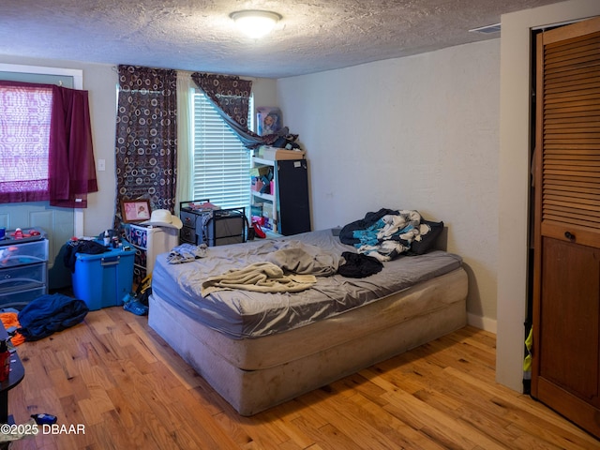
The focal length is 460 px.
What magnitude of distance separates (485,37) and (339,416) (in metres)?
2.85

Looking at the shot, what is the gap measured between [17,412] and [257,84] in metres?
4.32

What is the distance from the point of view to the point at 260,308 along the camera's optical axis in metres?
2.60

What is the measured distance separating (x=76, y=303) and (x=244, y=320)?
2124 mm

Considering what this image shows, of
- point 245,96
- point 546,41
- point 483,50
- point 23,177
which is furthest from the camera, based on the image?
point 245,96

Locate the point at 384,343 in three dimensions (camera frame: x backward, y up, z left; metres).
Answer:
(-3.21, -0.83, -0.59)

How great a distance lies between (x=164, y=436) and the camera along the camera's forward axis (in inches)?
93.8

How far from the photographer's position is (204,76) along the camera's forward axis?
5.21 metres

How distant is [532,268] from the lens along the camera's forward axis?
2738 millimetres

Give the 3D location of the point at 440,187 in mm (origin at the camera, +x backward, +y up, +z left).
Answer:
(-3980, 320, -1213)

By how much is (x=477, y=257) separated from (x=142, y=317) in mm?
2905

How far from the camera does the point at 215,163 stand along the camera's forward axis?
554 cm

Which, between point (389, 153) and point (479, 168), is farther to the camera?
point (389, 153)

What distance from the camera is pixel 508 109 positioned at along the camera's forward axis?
270 cm

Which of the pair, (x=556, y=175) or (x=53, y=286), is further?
(x=53, y=286)

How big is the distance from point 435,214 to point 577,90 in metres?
1.82

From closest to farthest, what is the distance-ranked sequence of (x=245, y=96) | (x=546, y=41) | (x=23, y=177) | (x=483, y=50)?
(x=546, y=41) < (x=483, y=50) < (x=23, y=177) < (x=245, y=96)

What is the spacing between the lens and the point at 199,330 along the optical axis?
9.61 ft

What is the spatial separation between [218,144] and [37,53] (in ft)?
6.75

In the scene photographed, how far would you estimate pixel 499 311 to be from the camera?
113 inches

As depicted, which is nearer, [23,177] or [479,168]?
[479,168]

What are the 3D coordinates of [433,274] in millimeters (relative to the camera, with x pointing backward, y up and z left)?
(-3488, -373, -1013)

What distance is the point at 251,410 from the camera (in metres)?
2.58
